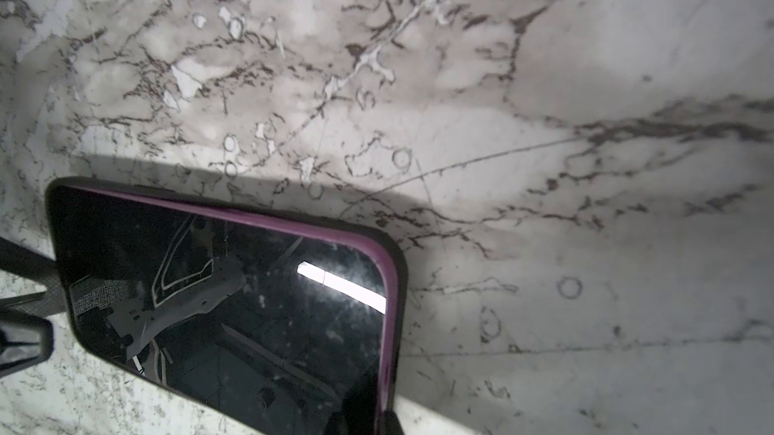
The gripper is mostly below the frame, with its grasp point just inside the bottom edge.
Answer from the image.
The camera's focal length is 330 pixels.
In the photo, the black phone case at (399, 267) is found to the right of the gripper.
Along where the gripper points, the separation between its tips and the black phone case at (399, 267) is 0.015m.
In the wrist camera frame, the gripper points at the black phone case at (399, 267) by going up.
